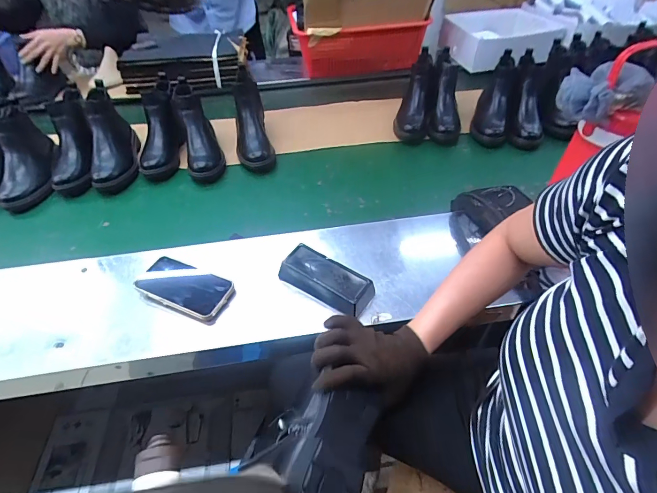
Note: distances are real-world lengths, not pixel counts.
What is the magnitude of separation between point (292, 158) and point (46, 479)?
1226 millimetres

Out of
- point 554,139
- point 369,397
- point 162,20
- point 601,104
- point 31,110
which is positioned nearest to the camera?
point 369,397

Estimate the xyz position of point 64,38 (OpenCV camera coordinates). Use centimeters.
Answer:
(-82.0, -64.7, 109.7)

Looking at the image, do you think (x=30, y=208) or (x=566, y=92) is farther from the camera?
(x=30, y=208)

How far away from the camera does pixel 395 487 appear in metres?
0.601

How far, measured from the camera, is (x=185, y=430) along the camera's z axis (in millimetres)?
1190

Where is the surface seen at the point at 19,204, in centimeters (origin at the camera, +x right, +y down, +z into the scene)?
(-69.1, -9.5, 78.8)

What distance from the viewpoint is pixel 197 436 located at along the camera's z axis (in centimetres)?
118.1

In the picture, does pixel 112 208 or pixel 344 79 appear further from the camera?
pixel 344 79

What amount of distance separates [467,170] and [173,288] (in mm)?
750

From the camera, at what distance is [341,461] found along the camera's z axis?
0.382 metres

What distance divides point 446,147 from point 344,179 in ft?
1.074

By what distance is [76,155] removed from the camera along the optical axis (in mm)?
818

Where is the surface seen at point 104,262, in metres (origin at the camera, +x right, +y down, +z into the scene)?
(-0.430, 0.030, 0.677)

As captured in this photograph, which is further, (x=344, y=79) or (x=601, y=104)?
(x=344, y=79)

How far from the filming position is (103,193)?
0.816m

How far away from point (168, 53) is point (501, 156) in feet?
3.262

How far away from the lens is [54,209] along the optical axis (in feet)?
2.607

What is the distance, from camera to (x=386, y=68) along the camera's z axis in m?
1.277

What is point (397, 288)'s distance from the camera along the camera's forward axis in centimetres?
61.0

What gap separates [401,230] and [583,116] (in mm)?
336

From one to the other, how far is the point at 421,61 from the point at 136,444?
146.8 centimetres

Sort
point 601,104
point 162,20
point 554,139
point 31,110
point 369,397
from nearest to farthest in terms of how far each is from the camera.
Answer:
1. point 369,397
2. point 601,104
3. point 554,139
4. point 31,110
5. point 162,20
